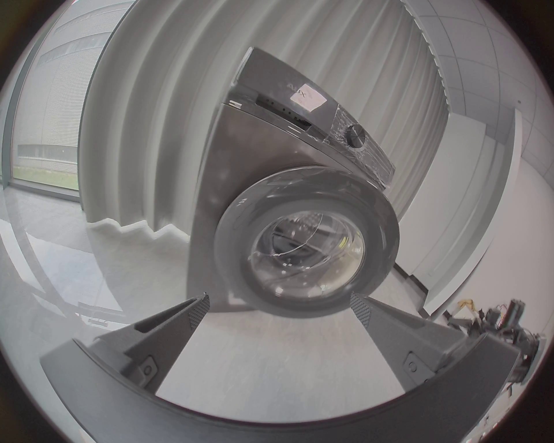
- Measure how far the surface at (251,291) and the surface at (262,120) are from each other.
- About 418 millimeters, straight-line.
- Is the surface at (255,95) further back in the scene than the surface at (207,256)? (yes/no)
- no
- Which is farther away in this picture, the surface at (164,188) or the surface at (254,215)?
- Probably the surface at (164,188).
